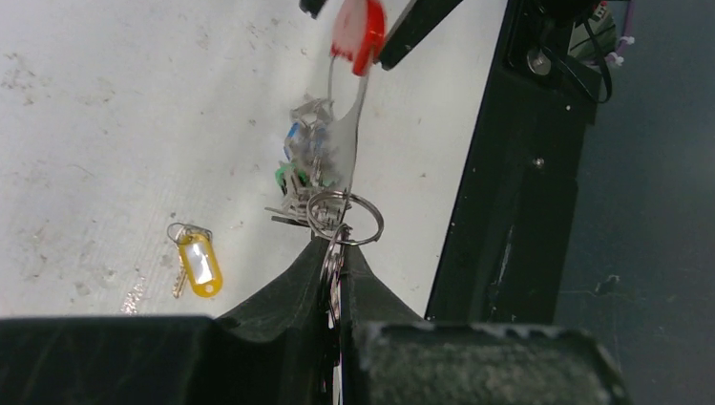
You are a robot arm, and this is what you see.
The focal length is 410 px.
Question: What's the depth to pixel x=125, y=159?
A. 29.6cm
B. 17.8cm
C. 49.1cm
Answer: A

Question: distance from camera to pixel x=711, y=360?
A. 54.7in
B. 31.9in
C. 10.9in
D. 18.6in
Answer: D

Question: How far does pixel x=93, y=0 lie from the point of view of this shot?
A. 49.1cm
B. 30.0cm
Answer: B

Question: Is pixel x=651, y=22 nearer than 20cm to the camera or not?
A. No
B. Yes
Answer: A

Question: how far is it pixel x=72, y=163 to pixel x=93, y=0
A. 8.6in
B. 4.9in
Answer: B

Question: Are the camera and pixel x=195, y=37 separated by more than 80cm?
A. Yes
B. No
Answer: B

